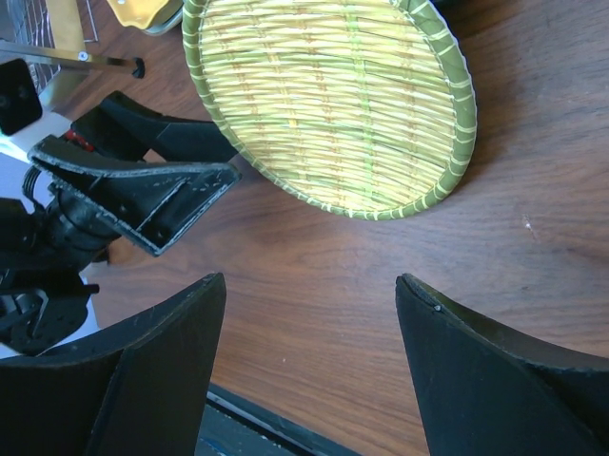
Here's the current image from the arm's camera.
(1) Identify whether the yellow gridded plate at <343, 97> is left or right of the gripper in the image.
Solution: right
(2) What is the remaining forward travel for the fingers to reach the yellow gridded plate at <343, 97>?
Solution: around 11.3 centimetres
